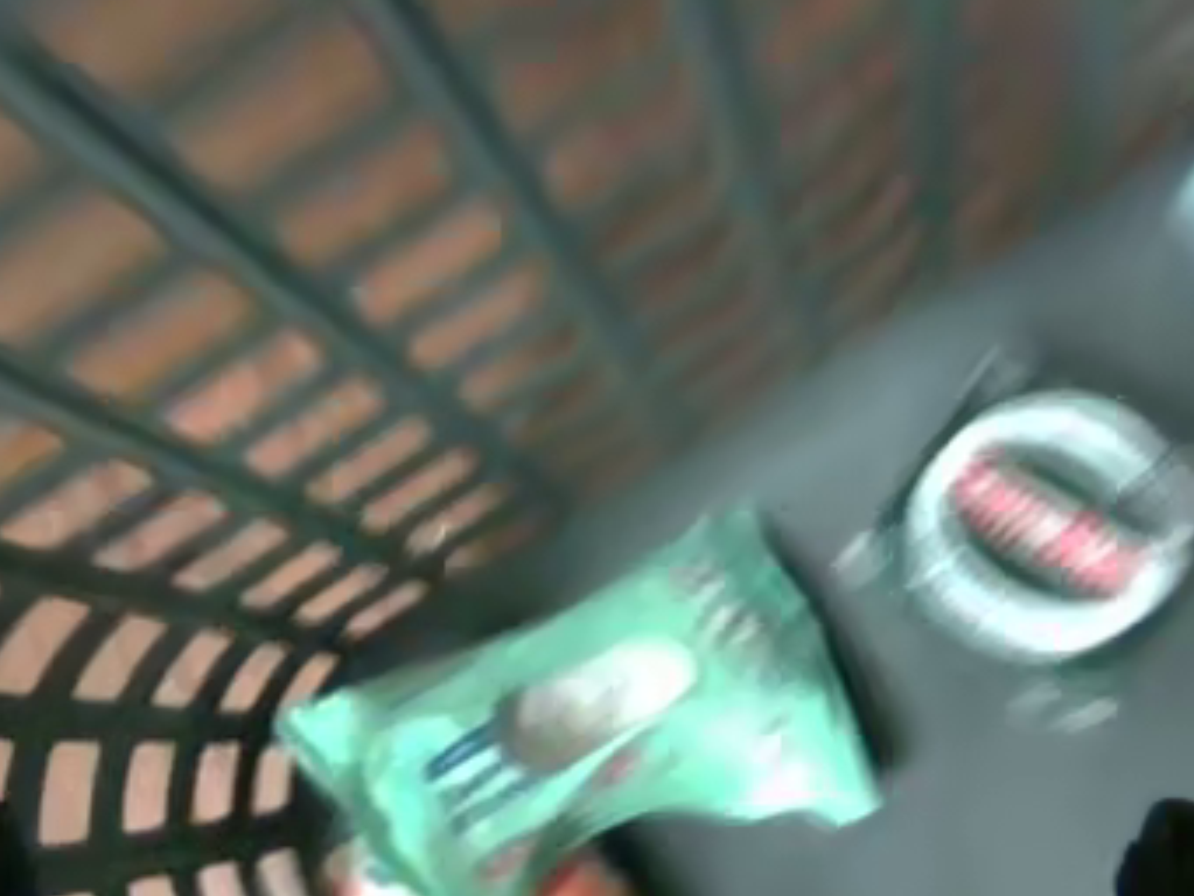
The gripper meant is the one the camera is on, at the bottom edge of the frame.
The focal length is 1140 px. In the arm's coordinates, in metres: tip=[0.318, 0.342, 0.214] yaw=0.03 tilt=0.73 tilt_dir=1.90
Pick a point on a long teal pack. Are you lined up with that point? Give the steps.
Long teal pack: pixel (646, 708)
Where the gripper would land if lowered vertically: (750, 792)
Gap right in the picture ≈ -0.021 m
Gap up in the picture ≈ 0.019 m
Picture right, in the arm's axes = (cos(yaw), sin(yaw)) = (cos(0.03), sin(0.03)) = (1.000, 0.030)
Picture up, in the arm's axes = (-sin(yaw), cos(yaw)) = (-0.030, 1.000)
Move = gap right · picture right + gap up · picture up = -0.021 · (1.000, 0.030) + 0.019 · (-0.030, 1.000) = (-0.022, 0.018) m
Target = tip + move = (0.318, 0.342) + (-0.022, 0.018) = (0.296, 0.360) m
Length of the move = √((-0.022)² + 0.018²) = 0.028 m
Lined up (within 0.02 m)? 0.028 ≥ 0.02, so no
